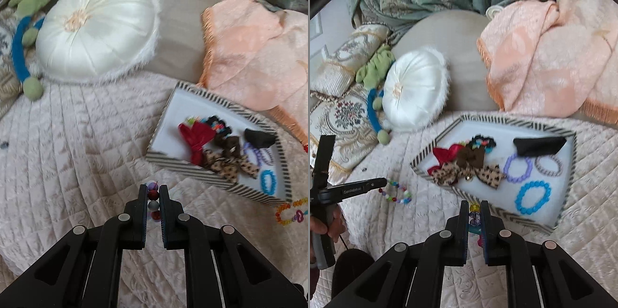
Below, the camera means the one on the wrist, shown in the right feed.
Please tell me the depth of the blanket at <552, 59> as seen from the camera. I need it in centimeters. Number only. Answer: 28.7
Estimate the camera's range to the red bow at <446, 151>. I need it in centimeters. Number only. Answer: 34.4
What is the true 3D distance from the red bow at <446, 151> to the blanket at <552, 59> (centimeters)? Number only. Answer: 39.2
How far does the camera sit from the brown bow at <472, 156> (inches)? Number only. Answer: 11.2
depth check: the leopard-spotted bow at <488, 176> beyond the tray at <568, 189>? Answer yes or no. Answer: Yes.
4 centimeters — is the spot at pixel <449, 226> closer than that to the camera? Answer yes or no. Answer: No.
